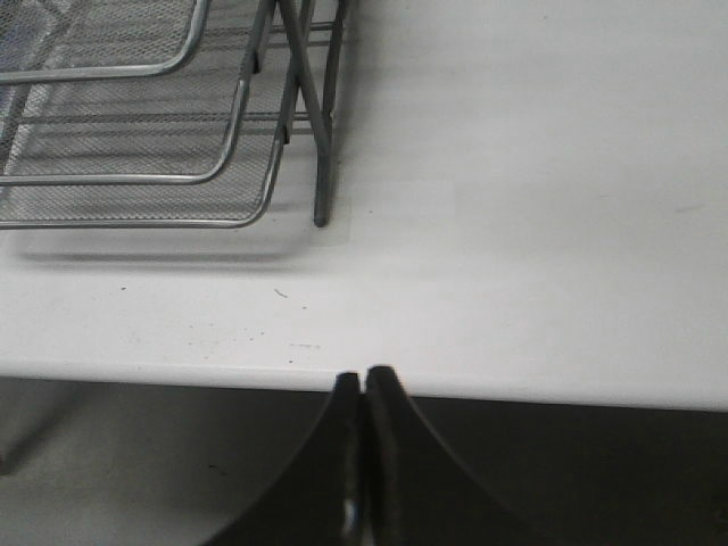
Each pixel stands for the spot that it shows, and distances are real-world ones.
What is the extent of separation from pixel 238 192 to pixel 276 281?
0.254ft

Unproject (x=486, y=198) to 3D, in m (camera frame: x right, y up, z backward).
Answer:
(0.088, 0.043, -0.392)

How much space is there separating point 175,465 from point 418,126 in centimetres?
94.1

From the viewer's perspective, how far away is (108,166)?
45.0cm

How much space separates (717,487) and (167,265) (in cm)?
94.0

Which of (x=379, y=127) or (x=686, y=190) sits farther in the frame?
(x=379, y=127)

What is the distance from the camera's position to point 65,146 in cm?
47.0

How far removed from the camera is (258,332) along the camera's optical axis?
37.1cm

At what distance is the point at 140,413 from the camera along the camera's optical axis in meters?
1.17

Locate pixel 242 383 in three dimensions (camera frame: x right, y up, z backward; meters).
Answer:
(-0.076, -0.080, -0.362)

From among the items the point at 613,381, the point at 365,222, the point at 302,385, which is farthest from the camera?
the point at 365,222

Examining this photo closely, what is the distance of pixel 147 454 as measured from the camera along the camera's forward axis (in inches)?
44.63

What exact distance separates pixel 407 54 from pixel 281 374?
28.3 centimetres

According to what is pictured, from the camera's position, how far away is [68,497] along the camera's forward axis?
112.3cm

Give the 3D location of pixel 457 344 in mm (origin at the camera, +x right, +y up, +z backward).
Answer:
(60, -52, -347)

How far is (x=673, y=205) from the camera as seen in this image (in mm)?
367

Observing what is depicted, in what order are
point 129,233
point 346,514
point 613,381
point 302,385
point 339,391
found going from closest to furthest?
point 346,514 < point 339,391 < point 613,381 < point 302,385 < point 129,233

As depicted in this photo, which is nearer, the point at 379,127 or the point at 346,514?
the point at 346,514

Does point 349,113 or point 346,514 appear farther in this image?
point 349,113

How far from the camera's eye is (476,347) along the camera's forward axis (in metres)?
0.34

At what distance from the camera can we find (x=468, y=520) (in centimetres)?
6.3

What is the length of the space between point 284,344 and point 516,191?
190 mm

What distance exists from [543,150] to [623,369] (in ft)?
0.53
